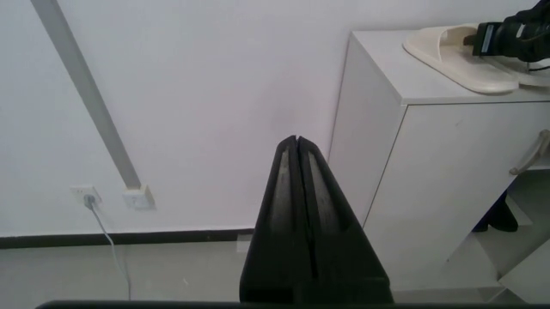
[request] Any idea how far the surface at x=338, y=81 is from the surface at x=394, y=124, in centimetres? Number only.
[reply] 30.1
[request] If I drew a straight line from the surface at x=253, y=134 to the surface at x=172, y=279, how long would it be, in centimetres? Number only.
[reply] 63.4
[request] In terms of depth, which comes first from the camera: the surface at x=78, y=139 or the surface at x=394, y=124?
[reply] surface at x=394, y=124
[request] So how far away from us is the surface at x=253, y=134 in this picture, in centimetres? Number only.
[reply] 77.1
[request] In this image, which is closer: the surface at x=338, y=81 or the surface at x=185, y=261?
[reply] surface at x=338, y=81
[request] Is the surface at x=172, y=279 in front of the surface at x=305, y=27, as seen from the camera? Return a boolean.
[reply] false
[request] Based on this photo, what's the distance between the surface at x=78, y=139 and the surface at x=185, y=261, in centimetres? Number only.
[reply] 56.0
